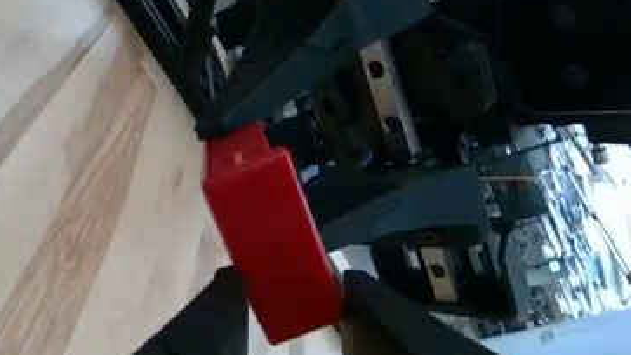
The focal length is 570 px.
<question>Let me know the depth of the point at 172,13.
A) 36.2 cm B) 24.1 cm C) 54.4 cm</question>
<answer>C</answer>
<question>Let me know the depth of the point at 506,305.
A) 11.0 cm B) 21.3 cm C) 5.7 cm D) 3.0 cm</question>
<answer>B</answer>
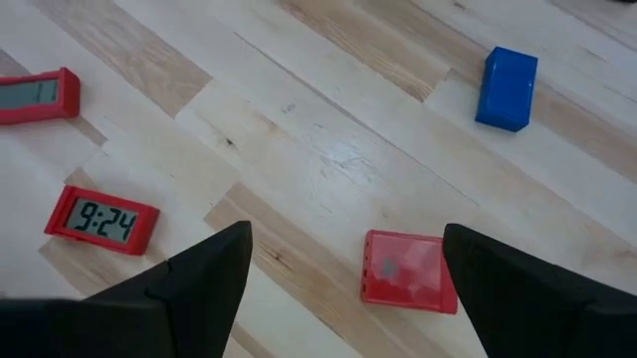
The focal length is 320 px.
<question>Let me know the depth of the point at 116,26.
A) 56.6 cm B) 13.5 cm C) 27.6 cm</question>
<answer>C</answer>
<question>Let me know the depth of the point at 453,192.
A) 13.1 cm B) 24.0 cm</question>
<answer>B</answer>
